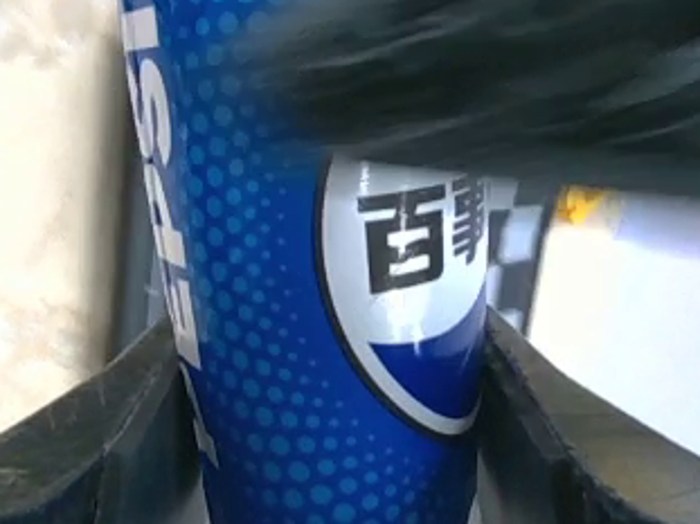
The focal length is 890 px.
Check whether the distance from the camera to the surface at [291, 277] is below 4 centimeters. Answer yes or no.
No

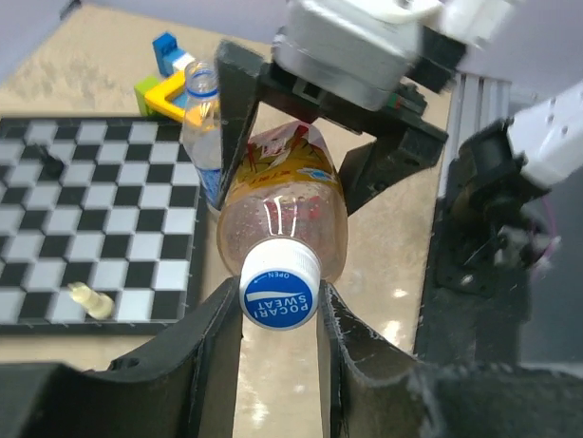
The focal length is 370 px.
Check whether the distance from the camera to the surface at [380, 348] is below 3 centimeters. Answer yes or no.
No

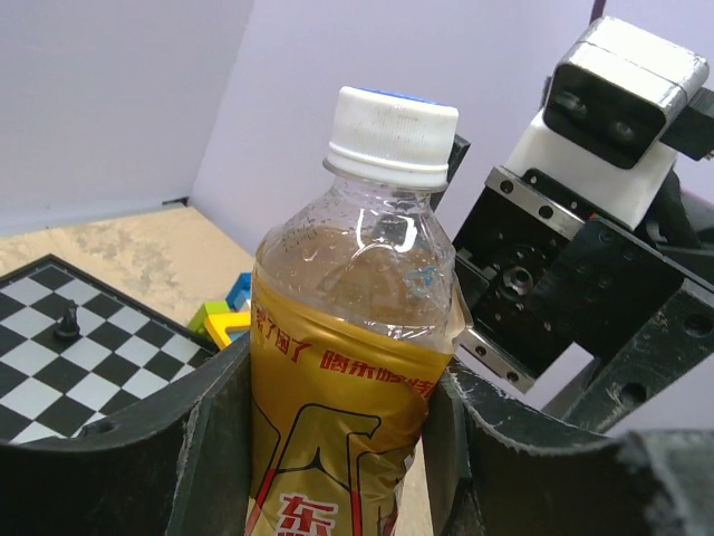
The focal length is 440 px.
Check whether the distance from the camera to the surface at [691, 418] is below 100 centimeters. Answer yes or no.
Yes

